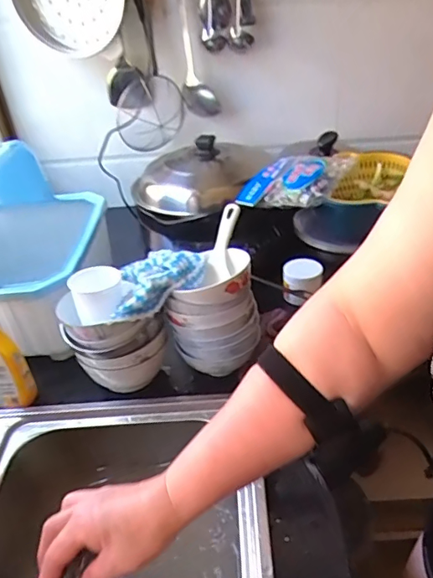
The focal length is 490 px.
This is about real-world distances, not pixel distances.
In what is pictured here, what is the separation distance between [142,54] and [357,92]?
1.653 feet

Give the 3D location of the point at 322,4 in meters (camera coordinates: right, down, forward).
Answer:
(0.224, -0.592, 1.095)

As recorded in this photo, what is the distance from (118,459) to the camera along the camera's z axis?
0.736 m

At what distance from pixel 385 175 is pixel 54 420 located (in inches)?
32.54

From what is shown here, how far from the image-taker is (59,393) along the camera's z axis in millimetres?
766

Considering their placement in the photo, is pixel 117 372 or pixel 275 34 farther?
pixel 275 34

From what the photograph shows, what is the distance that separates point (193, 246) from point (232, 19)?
0.514 m

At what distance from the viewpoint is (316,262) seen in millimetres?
914

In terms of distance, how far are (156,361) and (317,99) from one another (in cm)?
79.2

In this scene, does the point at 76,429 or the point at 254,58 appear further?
the point at 254,58

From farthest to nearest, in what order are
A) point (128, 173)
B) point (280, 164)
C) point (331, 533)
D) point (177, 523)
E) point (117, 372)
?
1. point (128, 173)
2. point (280, 164)
3. point (117, 372)
4. point (331, 533)
5. point (177, 523)

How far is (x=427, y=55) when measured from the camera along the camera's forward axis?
1.139 meters

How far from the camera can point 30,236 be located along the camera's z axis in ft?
3.425

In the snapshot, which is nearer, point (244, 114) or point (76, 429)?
point (76, 429)

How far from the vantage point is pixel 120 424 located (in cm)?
71.0

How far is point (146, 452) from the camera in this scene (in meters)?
0.733

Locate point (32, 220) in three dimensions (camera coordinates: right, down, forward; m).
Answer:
(-0.367, -0.132, 1.019)

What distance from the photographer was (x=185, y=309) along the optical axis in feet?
2.150

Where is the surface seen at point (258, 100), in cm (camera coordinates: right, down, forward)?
(9.8, -42.8, 117.8)

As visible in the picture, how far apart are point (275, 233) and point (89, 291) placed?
0.471 meters

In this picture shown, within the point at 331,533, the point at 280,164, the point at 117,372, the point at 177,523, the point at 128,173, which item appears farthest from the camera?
the point at 128,173

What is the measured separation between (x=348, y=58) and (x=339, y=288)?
36.93 inches

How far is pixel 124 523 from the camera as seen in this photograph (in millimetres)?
379
